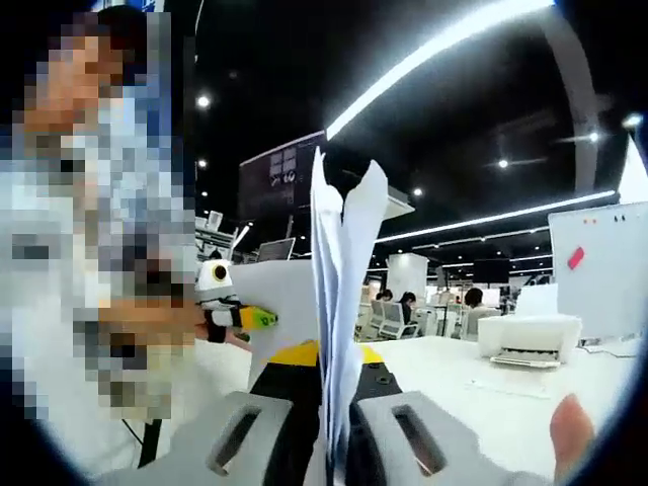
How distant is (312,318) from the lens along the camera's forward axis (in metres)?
0.22

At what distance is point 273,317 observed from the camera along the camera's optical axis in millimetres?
232

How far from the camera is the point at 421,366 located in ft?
1.68

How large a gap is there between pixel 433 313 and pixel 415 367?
10.498 ft

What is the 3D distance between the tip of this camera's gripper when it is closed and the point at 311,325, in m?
0.10

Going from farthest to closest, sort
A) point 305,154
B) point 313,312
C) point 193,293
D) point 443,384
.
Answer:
1. point 305,154
2. point 443,384
3. point 193,293
4. point 313,312

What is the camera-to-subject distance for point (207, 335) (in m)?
0.30

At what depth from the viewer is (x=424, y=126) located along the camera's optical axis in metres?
2.05

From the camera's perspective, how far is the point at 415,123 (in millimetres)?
2044

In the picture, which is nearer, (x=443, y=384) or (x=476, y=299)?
(x=443, y=384)

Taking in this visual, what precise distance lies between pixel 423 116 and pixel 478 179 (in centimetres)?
149.8

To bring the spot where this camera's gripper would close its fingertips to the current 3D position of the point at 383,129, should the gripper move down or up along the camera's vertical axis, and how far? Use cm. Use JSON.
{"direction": "up", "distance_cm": 151.1}

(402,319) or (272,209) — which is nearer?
(272,209)

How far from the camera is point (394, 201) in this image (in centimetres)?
330.6

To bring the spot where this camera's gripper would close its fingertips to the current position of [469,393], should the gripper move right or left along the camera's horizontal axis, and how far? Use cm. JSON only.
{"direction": "right", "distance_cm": 29.4}

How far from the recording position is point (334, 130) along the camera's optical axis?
6.723 feet

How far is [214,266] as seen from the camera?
1.003 ft

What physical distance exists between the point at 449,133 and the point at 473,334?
2371mm

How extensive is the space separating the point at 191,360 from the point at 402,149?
301.5cm

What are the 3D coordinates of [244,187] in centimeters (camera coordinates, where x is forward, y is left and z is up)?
(108.0, 43.4, 32.3)

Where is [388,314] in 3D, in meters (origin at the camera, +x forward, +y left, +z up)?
(3.183, -1.028, -1.081)

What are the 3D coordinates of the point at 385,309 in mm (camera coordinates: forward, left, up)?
(3274, -999, -1020)

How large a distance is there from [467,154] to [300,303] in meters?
3.10

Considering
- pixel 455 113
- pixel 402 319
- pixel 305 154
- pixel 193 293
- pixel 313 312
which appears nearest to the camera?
pixel 313 312

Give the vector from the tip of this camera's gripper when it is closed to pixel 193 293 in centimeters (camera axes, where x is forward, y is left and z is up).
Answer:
(15.1, 21.1, -1.6)

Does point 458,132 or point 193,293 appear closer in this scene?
point 193,293

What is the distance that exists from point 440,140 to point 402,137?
514mm
